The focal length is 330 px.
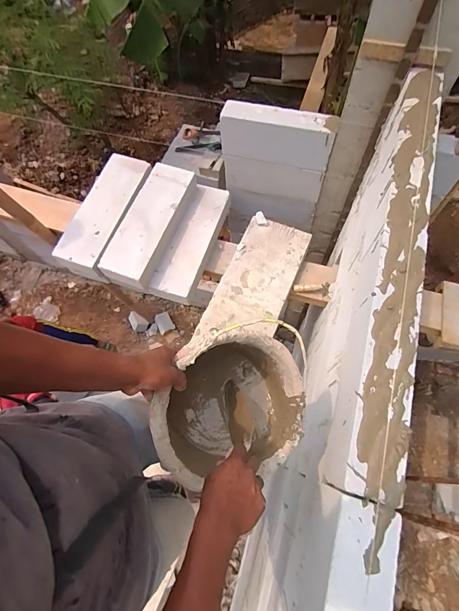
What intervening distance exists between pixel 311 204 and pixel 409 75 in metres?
0.757

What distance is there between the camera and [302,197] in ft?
5.799

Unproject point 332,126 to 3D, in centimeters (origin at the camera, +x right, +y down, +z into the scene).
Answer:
(42.2, -73.4, 137.0)

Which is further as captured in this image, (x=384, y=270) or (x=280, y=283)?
(x=280, y=283)

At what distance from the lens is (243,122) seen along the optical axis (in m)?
1.479

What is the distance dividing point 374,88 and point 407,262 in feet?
2.541

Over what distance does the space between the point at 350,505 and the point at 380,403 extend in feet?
0.624

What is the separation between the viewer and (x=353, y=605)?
532mm

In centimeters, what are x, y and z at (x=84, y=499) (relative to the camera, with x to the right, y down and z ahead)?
(-14.5, 19.3, 33.4)

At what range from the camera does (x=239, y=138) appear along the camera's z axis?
61.89 inches

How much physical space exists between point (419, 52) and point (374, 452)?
1.144 metres

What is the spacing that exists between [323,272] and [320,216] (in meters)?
0.381

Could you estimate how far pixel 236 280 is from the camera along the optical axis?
1592 millimetres

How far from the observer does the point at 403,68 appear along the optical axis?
1057 millimetres

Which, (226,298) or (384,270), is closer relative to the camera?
(384,270)

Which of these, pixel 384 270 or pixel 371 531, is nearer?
pixel 371 531

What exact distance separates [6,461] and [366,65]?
4.597 ft

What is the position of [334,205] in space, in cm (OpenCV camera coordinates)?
(53.9, -51.5, 172.4)

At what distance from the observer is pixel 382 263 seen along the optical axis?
78.3 cm

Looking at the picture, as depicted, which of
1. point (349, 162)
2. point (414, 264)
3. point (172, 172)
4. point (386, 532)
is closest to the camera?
point (386, 532)

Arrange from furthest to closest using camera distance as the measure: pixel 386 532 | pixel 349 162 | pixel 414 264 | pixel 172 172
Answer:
pixel 172 172, pixel 349 162, pixel 414 264, pixel 386 532

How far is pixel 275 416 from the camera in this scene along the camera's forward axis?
69.2 cm

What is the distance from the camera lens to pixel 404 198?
2.777 feet
